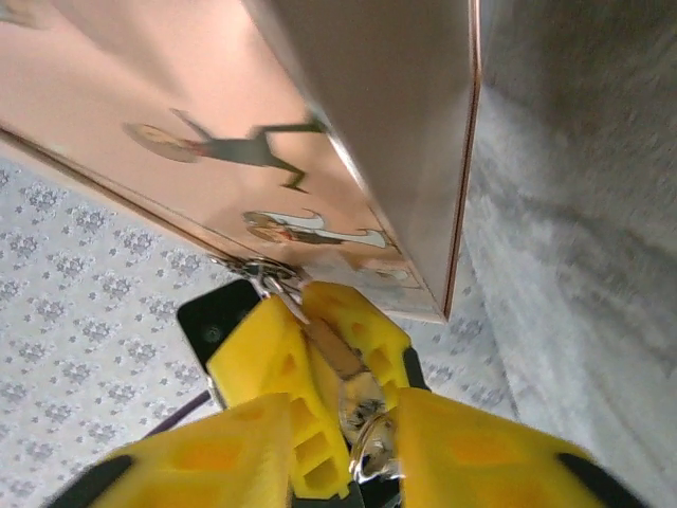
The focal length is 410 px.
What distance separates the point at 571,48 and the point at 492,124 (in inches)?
4.97

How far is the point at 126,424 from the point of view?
0.69m

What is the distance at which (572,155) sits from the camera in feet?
0.63

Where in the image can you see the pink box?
[160,95]

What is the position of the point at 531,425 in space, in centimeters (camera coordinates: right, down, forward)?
(24.2, 21.9, 51.9)

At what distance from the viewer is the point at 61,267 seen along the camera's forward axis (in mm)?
666

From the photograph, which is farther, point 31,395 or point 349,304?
point 31,395

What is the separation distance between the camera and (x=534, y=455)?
63 mm

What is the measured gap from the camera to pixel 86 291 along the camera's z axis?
0.67 meters

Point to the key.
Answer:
[369, 450]

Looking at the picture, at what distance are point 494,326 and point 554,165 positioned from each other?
37.6cm

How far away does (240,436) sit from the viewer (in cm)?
7.1

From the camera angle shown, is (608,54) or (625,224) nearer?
(608,54)

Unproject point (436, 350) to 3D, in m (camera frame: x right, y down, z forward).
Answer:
(0.144, 0.146, 0.620)

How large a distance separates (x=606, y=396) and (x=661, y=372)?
82 mm

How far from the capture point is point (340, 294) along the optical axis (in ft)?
0.48

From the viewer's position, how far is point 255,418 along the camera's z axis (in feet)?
0.26

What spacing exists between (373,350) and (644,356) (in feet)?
0.45
